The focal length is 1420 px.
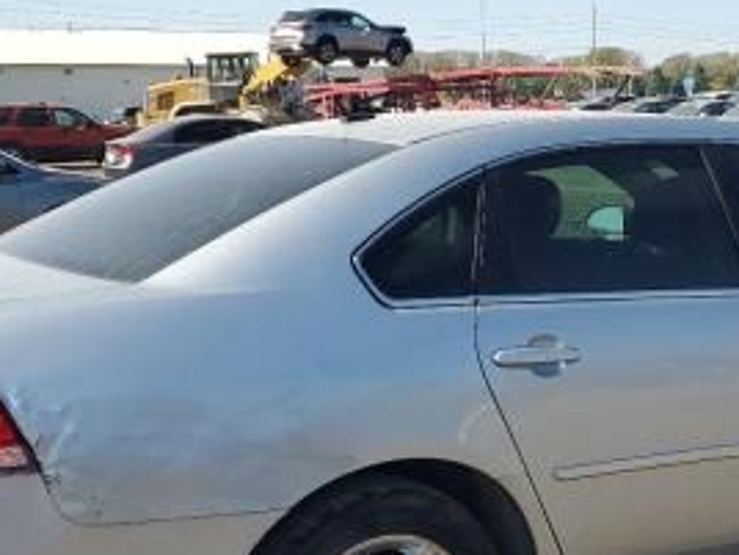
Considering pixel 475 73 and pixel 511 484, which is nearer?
pixel 511 484

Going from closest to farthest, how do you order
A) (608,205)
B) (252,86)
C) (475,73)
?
(608,205) < (475,73) < (252,86)

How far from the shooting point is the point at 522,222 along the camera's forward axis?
3601mm

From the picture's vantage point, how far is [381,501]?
319 cm

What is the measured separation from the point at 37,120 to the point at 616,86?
25050 mm

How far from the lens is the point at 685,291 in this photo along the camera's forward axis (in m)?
3.69

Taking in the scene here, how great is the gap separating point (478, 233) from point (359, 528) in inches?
31.6

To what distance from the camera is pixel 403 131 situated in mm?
3926

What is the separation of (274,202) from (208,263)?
13.2 inches

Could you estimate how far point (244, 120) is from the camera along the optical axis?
22.5 metres

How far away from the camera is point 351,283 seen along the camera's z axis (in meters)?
3.28

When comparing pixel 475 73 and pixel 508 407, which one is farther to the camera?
pixel 475 73

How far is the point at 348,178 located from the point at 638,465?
1.01 metres

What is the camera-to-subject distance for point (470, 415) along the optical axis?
10.7 feet

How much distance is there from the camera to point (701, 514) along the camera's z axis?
3.62 m

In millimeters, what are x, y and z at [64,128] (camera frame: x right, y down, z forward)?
(-7863, -3894, 37635)

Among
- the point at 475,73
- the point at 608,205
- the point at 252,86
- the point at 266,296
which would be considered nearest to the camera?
the point at 266,296

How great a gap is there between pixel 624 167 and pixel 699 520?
0.97 m

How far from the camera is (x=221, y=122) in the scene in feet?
69.2

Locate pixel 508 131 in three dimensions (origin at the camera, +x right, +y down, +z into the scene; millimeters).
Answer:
(373, -392, 3779)

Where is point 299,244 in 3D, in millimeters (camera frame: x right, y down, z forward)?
(-160, -78, 3326)

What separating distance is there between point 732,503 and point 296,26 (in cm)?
3169

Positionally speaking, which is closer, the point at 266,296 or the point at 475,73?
the point at 266,296
